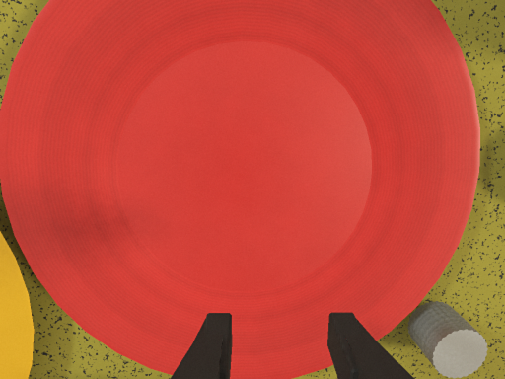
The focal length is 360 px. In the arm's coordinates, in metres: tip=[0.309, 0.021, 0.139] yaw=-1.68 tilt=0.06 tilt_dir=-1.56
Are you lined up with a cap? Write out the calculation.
Cap: pixel (447, 340)
Where the gripper would land: (257, 231)
Gap right in the picture ≈ 0.104 m
Gap up in the picture ≈ -0.058 m
Picture right, in the arm's axes = (cos(yaw), sin(yaw)) = (cos(-1.68), sin(-1.68)) = (-0.109, -0.994)
Picture up, in the arm's axes = (-sin(yaw), cos(yaw)) = (0.994, -0.109)
Move = gap right · picture right + gap up · picture up = 0.104 · (-0.109, -0.994) + (-0.058) · (0.994, -0.109) = (-0.069, -0.097) m
New position = tip + move = (0.309, 0.021) + (-0.069, -0.097) = (0.240, -0.076) m
Distance to move = √((-0.069)² + (-0.097)²) = 0.119 m
Lined up (within 0.02 m)? 0.119 ≥ 0.02, so no
